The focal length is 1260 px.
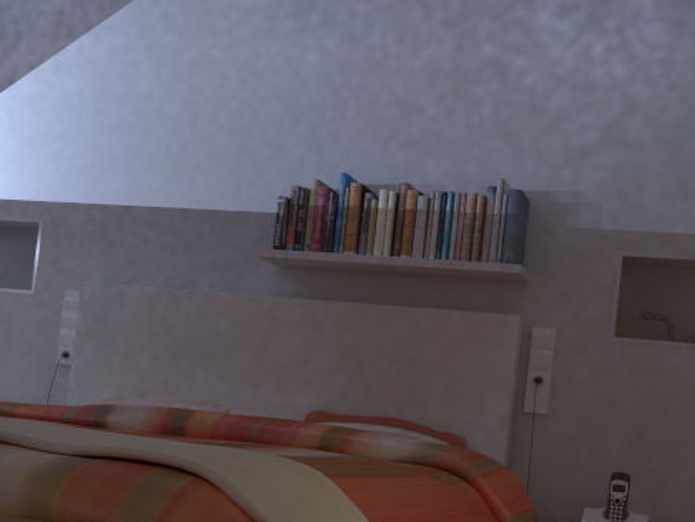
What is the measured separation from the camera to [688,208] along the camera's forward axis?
14.0 feet

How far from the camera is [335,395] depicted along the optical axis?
4389mm

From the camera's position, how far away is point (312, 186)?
4448mm

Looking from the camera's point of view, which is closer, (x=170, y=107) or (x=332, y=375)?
(x=332, y=375)

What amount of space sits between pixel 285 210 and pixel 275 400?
2.19ft

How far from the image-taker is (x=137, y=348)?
4.62 meters

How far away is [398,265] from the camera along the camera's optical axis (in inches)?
169

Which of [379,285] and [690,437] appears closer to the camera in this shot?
[690,437]

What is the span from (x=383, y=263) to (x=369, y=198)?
241mm

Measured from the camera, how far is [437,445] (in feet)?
11.0

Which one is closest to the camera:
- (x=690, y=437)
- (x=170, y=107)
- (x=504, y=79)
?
(x=690, y=437)

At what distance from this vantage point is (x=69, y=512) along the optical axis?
1.52 metres

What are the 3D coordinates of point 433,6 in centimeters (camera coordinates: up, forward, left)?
(89, 462, -30)

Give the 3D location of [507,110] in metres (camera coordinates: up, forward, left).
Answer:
(0.51, 4.49, -0.54)

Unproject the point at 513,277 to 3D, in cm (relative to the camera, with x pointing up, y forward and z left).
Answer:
(-6, 428, -55)

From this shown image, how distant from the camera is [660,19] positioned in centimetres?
439

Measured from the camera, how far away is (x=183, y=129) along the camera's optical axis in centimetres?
481

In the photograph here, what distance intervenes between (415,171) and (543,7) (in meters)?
0.70

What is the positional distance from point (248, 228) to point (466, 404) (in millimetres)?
1055

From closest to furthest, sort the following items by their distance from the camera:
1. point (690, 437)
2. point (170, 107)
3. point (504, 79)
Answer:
point (690, 437) < point (504, 79) < point (170, 107)

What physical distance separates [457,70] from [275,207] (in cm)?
80

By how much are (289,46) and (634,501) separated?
2.03 metres

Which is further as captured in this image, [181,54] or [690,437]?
[181,54]
